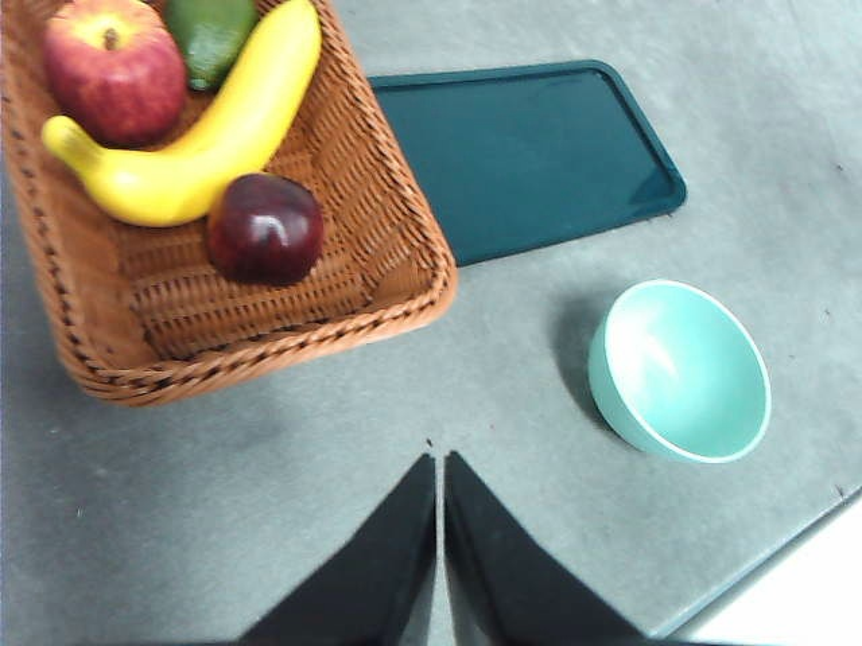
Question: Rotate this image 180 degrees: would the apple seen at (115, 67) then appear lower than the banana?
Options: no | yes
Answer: yes

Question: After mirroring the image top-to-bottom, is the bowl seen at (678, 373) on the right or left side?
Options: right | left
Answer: right

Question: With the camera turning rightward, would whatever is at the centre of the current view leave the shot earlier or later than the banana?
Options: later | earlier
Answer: later

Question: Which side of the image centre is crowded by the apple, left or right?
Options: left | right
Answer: left

